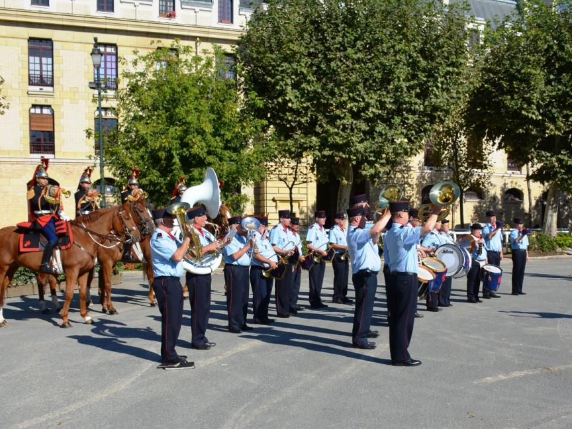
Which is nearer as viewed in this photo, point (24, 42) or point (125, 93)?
point (125, 93)

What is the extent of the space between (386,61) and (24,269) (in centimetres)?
1534

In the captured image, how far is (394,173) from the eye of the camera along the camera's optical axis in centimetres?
3623

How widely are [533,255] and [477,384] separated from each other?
884 inches

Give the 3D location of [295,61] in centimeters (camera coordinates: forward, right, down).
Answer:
(2528, 38, -591)

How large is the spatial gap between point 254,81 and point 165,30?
924 cm

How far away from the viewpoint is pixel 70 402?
692cm

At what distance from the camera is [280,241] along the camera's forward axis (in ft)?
40.4

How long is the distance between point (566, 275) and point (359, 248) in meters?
14.0

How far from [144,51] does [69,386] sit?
95.3ft

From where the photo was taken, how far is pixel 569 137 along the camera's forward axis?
28027 millimetres

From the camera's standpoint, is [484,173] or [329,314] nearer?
[329,314]

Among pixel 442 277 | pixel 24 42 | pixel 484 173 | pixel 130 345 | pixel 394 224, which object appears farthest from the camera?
pixel 484 173

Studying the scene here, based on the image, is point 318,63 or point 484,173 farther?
point 484,173

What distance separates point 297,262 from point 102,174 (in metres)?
12.4

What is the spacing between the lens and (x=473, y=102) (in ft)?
101

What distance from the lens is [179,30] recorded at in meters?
33.9

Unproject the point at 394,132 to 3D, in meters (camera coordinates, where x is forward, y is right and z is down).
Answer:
(25.94, 4.35, -3.29)

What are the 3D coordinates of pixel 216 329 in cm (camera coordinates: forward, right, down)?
(1108, -117, 193)

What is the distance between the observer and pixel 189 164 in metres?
21.5

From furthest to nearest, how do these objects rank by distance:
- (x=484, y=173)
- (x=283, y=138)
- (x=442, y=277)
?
1. (x=484, y=173)
2. (x=283, y=138)
3. (x=442, y=277)

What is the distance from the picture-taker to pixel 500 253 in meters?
15.1

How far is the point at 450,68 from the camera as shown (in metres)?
26.7
